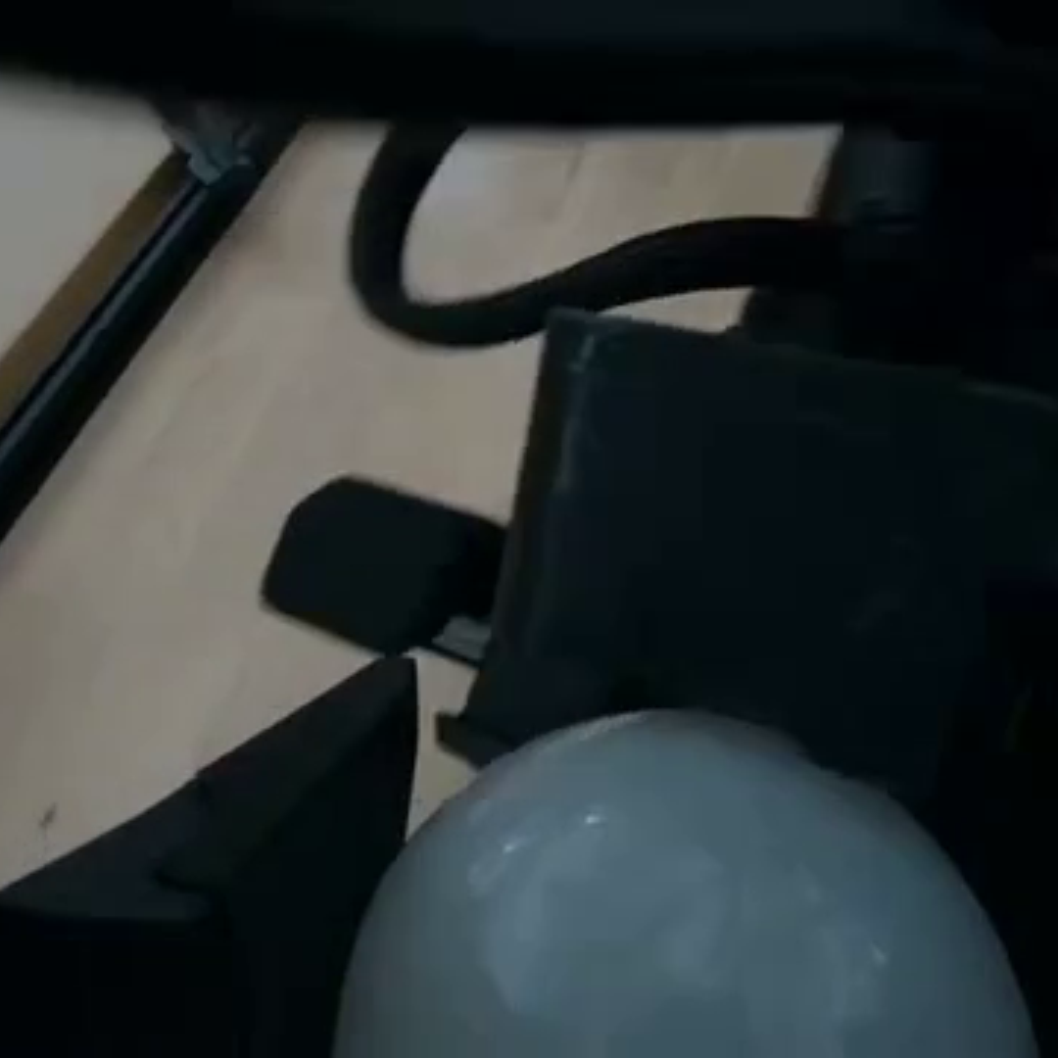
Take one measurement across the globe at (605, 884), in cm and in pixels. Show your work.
Physical size ≈ 4.6 cm
Edge pixels: (383, 884), (965, 884)
Size in the image = 965 − 383 = 582 px
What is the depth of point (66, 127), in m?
0.453
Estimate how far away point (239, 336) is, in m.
0.347
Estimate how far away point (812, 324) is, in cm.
9.4
